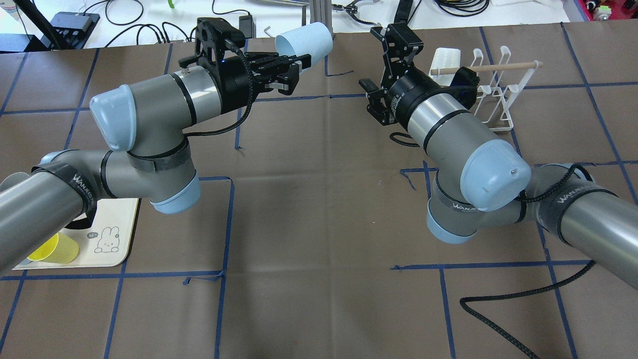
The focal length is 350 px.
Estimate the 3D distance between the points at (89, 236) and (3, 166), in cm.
35.9
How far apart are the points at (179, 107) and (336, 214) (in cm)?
47.9
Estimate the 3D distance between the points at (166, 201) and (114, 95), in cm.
16.1
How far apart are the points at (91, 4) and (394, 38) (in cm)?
133.6
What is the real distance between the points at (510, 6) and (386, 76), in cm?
97.4
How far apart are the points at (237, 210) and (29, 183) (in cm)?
46.8
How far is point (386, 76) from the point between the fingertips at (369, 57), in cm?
8.3
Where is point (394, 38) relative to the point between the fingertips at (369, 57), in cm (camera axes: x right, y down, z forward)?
2.4, 0.3, -8.8
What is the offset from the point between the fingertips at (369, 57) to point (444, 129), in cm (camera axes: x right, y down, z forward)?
6.9, 14.8, -16.7
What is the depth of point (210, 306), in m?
0.769
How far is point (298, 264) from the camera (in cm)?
79.4
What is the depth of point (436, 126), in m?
0.435
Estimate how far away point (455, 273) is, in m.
0.768
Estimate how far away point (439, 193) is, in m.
0.466
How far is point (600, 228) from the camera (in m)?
0.375
